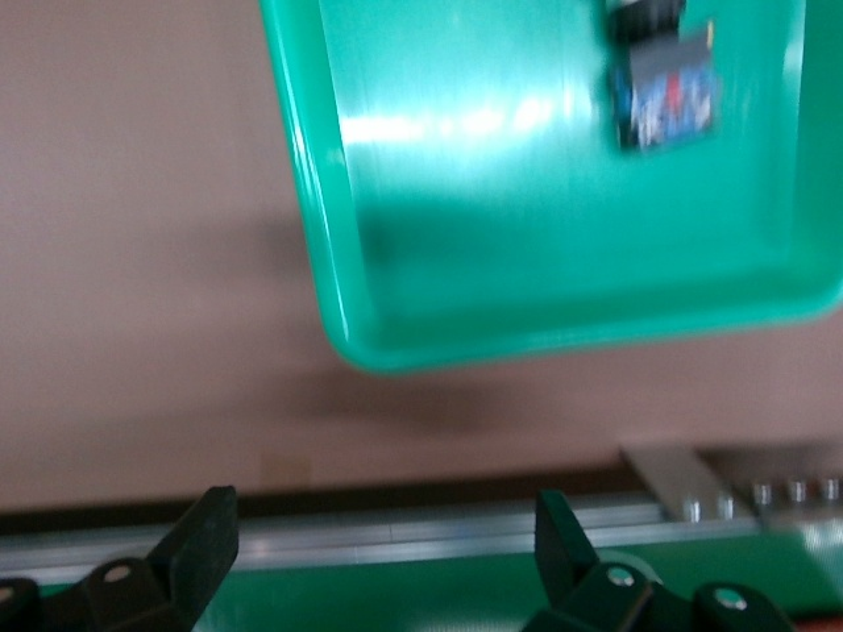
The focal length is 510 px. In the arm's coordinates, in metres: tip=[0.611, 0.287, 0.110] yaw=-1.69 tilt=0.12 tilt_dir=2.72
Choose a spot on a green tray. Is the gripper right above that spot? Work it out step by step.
Green tray: pixel (484, 224)
Spot straight below the gripper: (410, 380)
Error right in the picture ≈ 0.039 m
Error up in the picture ≈ 0.082 m
Picture right, in the arm's axes = (cos(yaw), sin(yaw)) = (cos(-1.69), sin(-1.69)) = (-0.119, -0.993)
Picture up, in the arm's axes = (-sin(yaw), cos(yaw)) = (0.993, -0.119)
Move = error right × picture right + error up × picture up = 0.039 × (-0.119, -0.993) + 0.082 × (0.993, -0.119) = (0.077, -0.048) m
New position = tip + move = (0.611, 0.287) + (0.077, -0.048) = (0.688, 0.239) m
Distance to move = √(0.077² + (-0.048)²) = 0.091 m
Lined up (within 0.02 m)? 0.091 ≥ 0.02, so no
